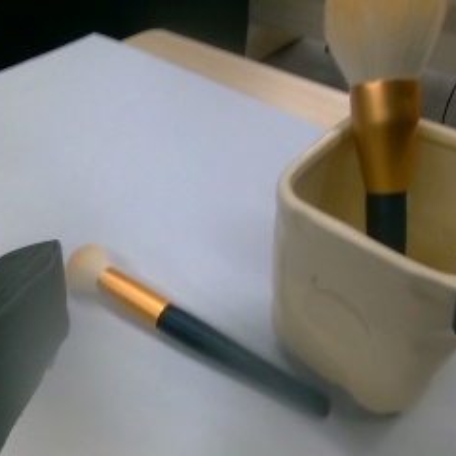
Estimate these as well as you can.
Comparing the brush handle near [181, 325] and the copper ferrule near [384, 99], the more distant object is the brush handle.
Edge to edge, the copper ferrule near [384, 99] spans 23 mm.
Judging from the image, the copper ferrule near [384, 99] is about 45 mm long.
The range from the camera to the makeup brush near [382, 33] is 152 mm.
